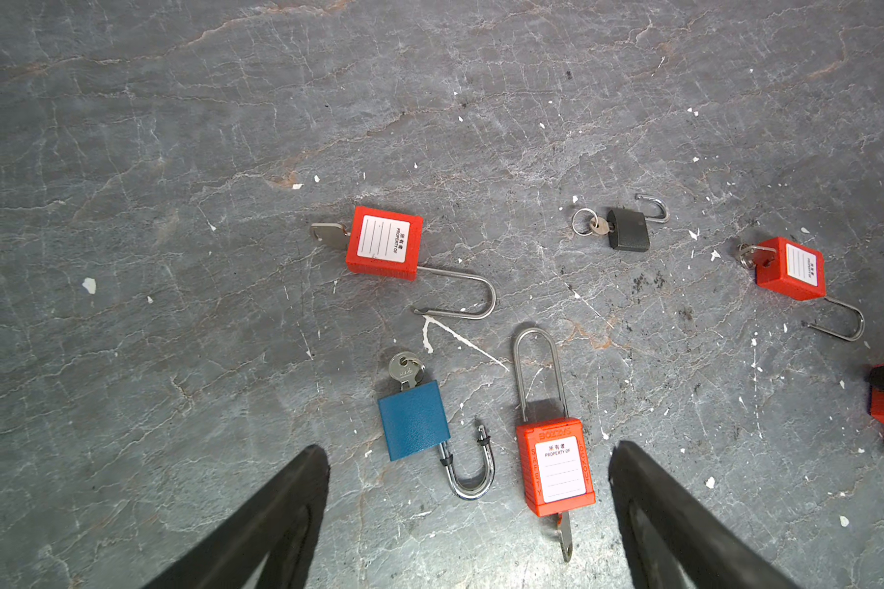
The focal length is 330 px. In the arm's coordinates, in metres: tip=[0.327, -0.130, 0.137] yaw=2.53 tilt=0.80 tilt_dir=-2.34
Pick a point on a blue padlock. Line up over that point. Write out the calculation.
Blue padlock: at (413, 421)
Where the gripper would land: (436, 432)
Gap right in the picture: about -0.015 m
Gap up in the picture: about 0.007 m
Picture right, in the arm's axes = (cos(yaw), sin(yaw)) = (cos(2.53), sin(2.53)) = (-0.819, 0.574)
Picture up, in the arm's axes = (-sin(yaw), cos(yaw)) = (-0.574, -0.819)
Move = gap right * picture right + gap up * picture up = -0.015 * (-0.819, 0.574) + 0.007 * (-0.574, -0.819) = (0.008, -0.014) m
New position = tip + move = (0.327, -0.130) + (0.008, -0.014) = (0.335, -0.144) m
Distance to move = sqrt(0.008^2 + (-0.014)^2) = 0.016 m
Already lined up (within 0.02 m)? 0.016 < 0.02, so yes
